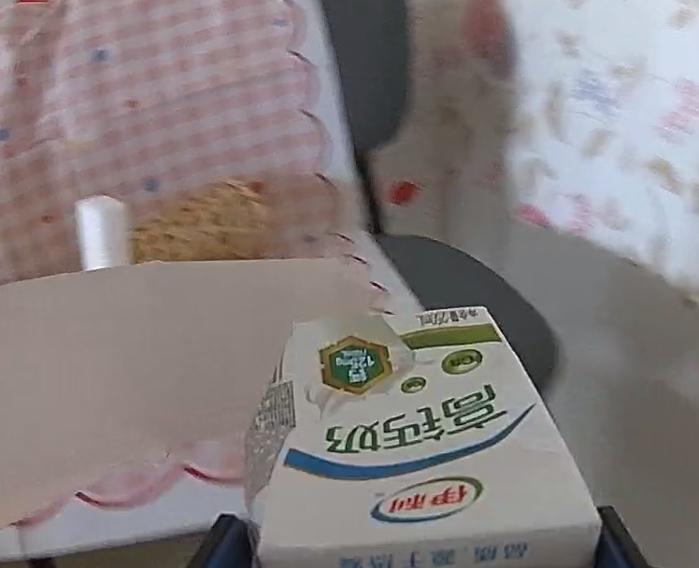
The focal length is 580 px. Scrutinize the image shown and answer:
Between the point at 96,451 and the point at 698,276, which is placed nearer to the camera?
the point at 96,451

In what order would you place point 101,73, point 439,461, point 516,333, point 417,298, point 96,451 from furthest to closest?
point 101,73 → point 417,298 → point 516,333 → point 96,451 → point 439,461

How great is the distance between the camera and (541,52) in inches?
25.59

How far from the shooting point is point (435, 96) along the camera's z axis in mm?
907

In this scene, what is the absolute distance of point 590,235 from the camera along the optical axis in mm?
651

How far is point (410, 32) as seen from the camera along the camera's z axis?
1.969ft

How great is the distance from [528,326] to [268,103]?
14.41 inches

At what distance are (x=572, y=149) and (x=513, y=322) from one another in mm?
342

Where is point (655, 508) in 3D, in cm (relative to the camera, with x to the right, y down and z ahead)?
(38.5, 27.4, 61.1)

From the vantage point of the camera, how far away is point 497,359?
15.0cm

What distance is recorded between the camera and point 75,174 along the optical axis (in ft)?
1.87

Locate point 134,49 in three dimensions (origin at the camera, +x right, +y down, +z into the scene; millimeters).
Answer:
(-233, -258, 556)

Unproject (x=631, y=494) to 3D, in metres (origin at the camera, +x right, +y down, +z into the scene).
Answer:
(0.369, 0.269, 0.654)

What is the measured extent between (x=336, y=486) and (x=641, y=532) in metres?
0.72

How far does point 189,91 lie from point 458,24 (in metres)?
0.44

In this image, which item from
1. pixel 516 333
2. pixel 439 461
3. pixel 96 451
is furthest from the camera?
pixel 516 333

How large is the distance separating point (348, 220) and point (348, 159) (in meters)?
0.07

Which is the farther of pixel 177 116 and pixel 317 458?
pixel 177 116

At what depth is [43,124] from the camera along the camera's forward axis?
21.46 inches

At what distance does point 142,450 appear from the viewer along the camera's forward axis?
18.4 centimetres

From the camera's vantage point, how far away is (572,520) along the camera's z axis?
0.09 meters

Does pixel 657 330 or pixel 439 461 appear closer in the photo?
pixel 439 461

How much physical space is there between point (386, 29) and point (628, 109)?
0.27 metres
